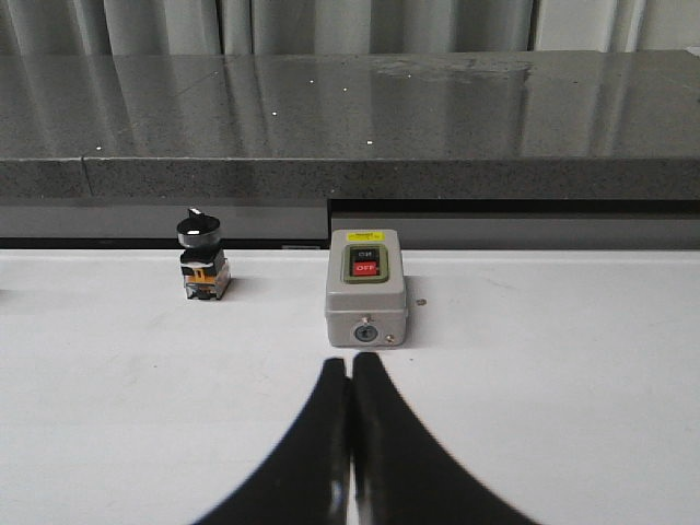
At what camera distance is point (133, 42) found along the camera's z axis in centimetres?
111.0

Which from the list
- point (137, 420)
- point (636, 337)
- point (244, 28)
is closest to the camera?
point (137, 420)

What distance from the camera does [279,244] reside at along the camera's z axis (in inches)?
21.17

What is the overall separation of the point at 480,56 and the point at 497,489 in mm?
821

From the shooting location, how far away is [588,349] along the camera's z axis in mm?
389

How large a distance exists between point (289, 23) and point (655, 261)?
33.66 inches

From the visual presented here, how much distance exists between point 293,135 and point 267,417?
12.07 inches

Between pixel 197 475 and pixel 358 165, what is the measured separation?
0.285 m

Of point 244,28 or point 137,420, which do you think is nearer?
point 137,420

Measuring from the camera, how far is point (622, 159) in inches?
18.26

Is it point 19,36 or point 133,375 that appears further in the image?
point 19,36

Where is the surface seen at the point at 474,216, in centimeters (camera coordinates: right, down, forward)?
(12.1, -3.2, 51.0)

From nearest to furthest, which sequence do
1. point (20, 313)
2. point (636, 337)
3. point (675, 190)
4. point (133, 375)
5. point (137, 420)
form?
point (137, 420)
point (133, 375)
point (636, 337)
point (20, 313)
point (675, 190)

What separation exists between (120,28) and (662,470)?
1153mm

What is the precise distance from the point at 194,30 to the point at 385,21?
38.3 cm

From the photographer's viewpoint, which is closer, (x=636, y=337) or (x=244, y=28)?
(x=636, y=337)

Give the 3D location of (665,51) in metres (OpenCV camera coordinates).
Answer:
(0.575, -0.357, 0.979)

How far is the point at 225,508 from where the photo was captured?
63mm

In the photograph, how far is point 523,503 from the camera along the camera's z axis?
0.924 ft

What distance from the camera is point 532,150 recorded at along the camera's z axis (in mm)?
491

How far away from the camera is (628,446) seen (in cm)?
31.2

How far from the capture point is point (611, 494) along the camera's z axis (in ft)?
0.934

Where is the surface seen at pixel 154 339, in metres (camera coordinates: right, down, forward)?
(-0.145, 0.068, 0.410)
